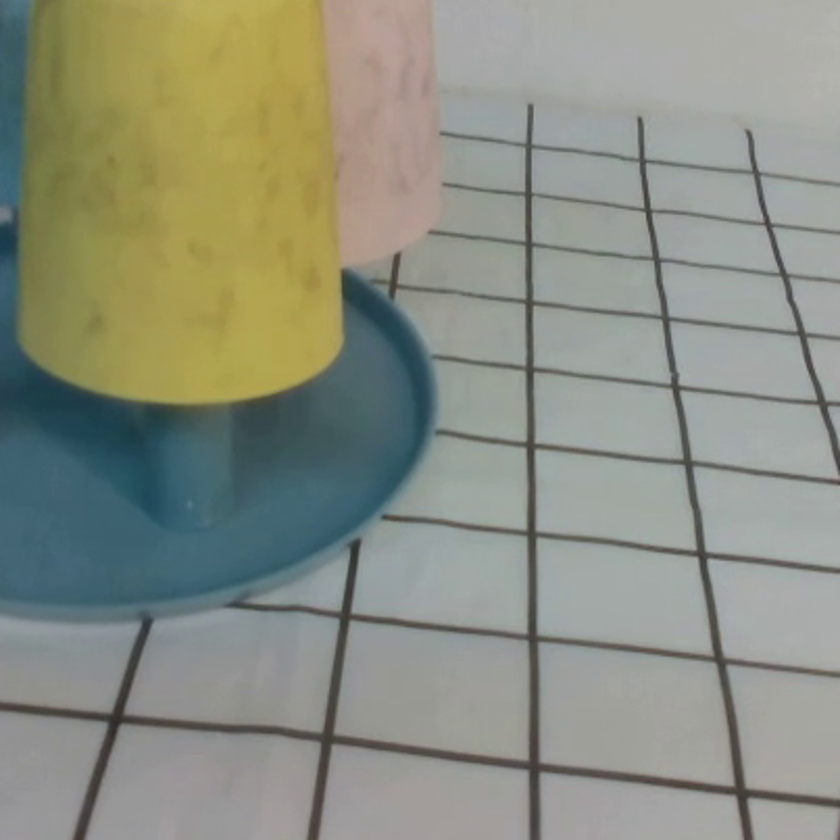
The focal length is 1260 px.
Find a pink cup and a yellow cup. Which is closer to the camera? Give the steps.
Pink cup: at (380, 5), depth ≈ 29.2 cm
Yellow cup: at (180, 257), depth ≈ 26.3 cm
Compare the depths: 26.3 < 29.2
Answer: yellow cup
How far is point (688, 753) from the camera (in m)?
0.302
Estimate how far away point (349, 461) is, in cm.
36.4
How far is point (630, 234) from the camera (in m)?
0.484
